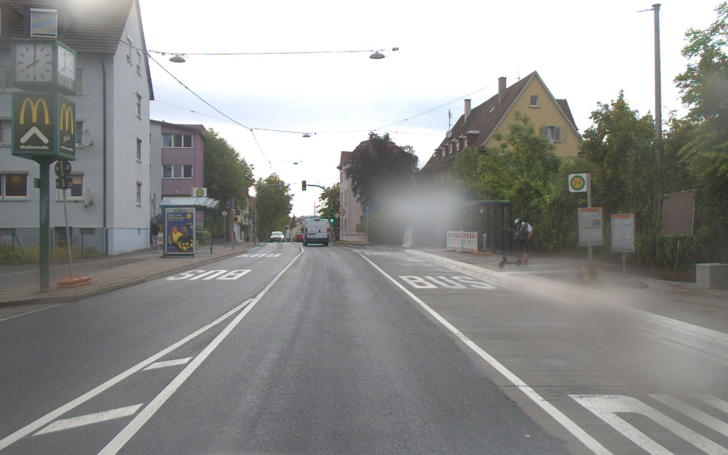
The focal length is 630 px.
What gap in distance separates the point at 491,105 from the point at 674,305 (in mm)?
51933

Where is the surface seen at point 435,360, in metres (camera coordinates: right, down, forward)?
(0.85, 1.51, 7.51)

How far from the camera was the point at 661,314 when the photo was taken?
1012 centimetres

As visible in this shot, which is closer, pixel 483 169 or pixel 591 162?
pixel 591 162

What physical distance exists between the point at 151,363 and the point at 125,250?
1183 inches

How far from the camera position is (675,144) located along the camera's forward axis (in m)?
19.0

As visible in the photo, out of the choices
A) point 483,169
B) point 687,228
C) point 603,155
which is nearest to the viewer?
point 687,228

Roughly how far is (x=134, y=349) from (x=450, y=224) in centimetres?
3494

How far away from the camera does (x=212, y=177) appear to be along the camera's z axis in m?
69.4

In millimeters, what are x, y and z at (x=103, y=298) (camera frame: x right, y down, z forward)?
(-5912, 1525, 14391)

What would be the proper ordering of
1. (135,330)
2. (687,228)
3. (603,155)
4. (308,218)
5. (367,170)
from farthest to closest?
(367,170) > (308,218) > (603,155) > (687,228) > (135,330)

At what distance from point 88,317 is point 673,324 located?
31.4 ft

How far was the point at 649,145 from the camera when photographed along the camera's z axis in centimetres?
2005

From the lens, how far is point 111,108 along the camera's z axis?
1301 inches

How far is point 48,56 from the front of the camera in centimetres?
1327

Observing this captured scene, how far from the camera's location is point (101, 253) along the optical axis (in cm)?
3293

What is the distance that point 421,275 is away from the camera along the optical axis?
20.0 metres

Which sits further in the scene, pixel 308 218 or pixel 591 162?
pixel 308 218

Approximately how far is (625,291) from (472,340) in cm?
607

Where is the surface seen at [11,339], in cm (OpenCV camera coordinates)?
(-497, 150, 894)

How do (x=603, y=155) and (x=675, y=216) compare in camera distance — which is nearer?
(x=675, y=216)

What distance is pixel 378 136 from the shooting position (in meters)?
68.4

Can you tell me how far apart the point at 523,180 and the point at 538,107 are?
847 inches
